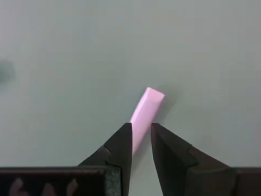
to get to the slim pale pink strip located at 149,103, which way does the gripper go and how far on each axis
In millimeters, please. right 8, up 5, forward 33
